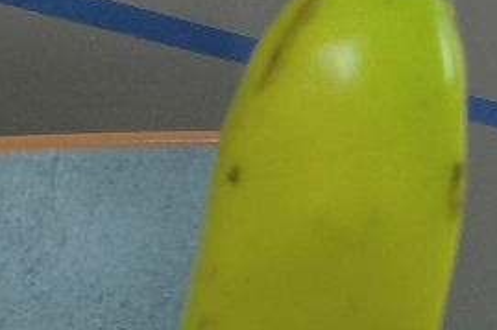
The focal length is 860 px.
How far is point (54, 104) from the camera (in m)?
0.285
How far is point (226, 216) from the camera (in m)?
0.125
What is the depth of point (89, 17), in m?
0.288
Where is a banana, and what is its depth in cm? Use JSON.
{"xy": [331, 231], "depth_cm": 11.9}
